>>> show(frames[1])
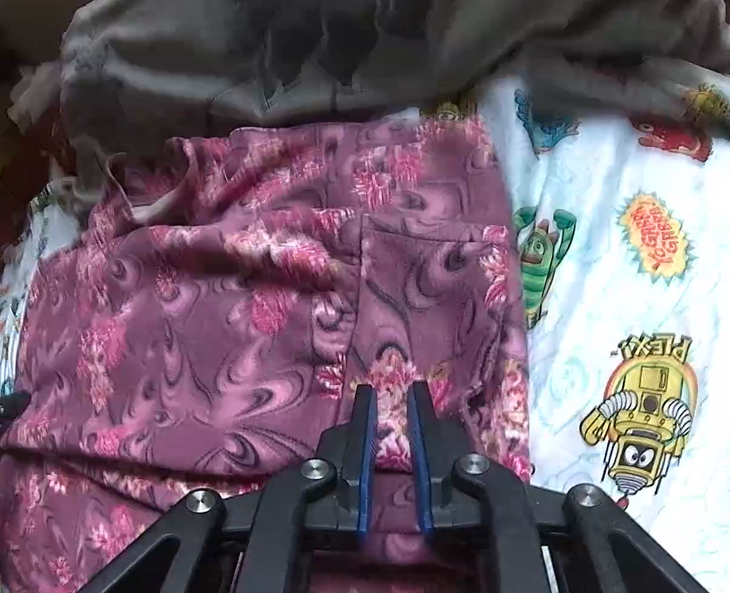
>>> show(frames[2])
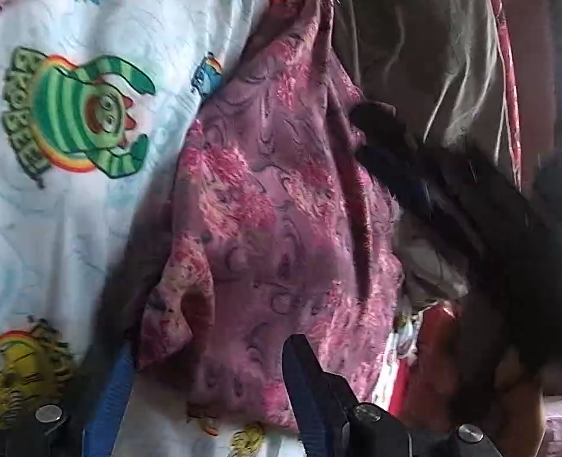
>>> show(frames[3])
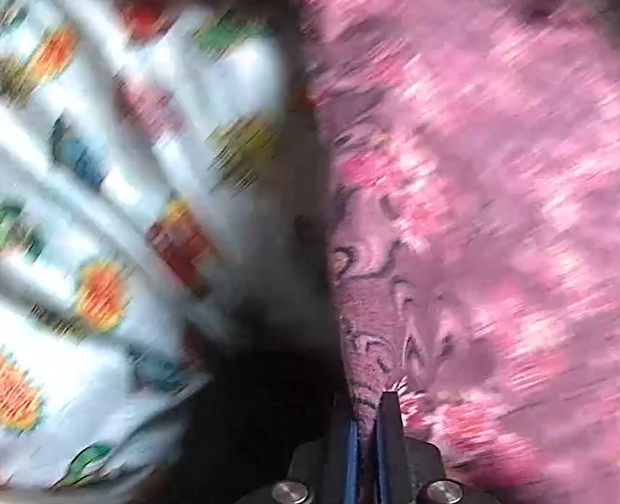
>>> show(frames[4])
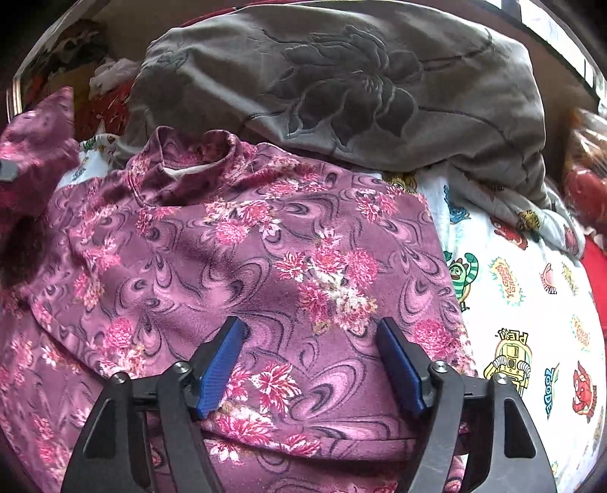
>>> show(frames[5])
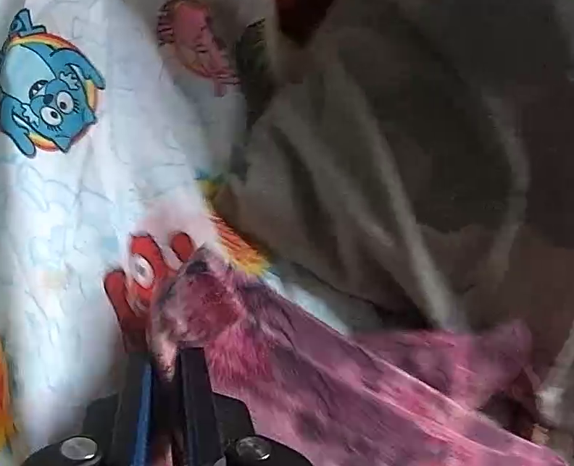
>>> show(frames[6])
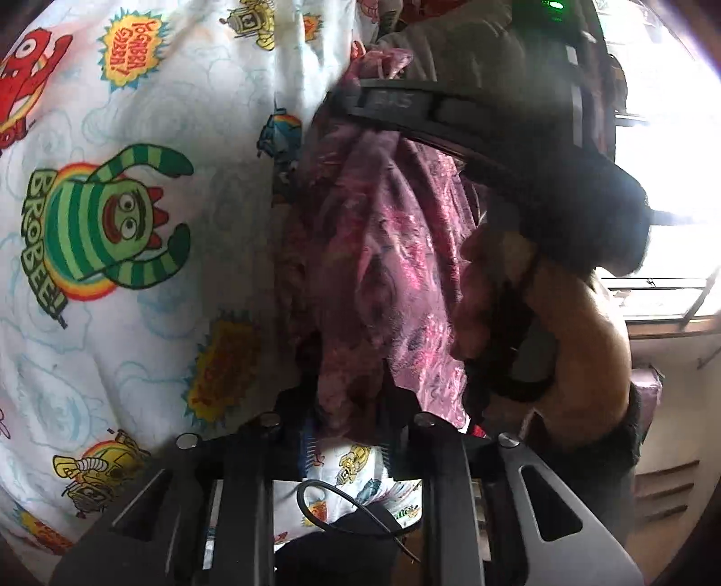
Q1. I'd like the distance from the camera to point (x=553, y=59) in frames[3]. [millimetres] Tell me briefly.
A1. It's 392mm away.

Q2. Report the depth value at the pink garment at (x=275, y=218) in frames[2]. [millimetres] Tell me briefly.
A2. It's about 187mm away.

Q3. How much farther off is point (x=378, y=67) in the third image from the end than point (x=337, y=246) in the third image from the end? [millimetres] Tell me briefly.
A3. Point (x=378, y=67) in the third image from the end is farther by 41mm.

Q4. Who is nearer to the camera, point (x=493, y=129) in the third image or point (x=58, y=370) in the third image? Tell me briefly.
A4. Point (x=58, y=370) in the third image is in front.

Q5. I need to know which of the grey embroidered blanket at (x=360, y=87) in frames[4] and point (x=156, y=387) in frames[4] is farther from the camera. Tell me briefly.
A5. The grey embroidered blanket at (x=360, y=87) in frames[4] is more distant.

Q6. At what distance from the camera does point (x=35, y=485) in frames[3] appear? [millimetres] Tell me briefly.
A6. Close to 193mm.

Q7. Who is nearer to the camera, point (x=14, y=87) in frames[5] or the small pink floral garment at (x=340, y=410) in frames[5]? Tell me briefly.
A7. That's point (x=14, y=87) in frames[5].

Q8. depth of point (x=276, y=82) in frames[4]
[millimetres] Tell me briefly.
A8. That's 197mm.

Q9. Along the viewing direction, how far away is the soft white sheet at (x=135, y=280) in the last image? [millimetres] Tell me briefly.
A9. Looks like 77mm.

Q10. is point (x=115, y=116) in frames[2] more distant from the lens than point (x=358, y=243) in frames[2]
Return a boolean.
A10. false

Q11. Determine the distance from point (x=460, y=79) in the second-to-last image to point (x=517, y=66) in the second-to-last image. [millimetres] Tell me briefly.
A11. roughly 28mm

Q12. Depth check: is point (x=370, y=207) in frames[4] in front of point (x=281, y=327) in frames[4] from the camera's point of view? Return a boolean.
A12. false

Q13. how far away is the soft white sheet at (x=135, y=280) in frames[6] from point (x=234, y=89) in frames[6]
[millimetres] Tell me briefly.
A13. Roughly 89mm in a straight line.

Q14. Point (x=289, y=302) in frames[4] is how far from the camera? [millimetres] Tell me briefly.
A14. It's about 113mm away.

